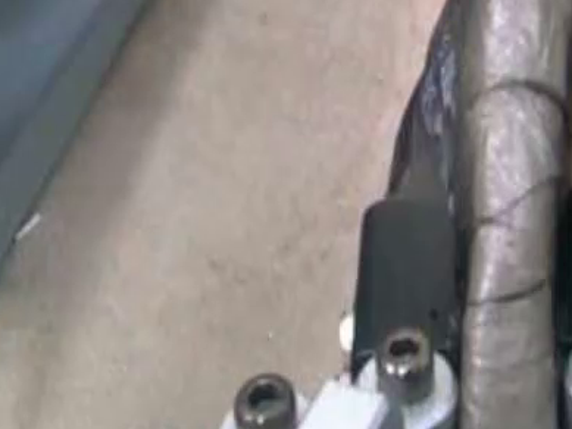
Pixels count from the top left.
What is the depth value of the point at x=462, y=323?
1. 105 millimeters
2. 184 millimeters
1.
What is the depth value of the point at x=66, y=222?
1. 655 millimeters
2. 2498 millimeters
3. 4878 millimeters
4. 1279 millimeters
1.
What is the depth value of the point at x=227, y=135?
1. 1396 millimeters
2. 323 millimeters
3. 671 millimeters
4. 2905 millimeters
3.
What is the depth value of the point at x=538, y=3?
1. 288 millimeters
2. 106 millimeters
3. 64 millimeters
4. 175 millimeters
2.
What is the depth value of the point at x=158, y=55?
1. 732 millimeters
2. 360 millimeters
1.
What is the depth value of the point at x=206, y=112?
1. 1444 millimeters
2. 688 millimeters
2.
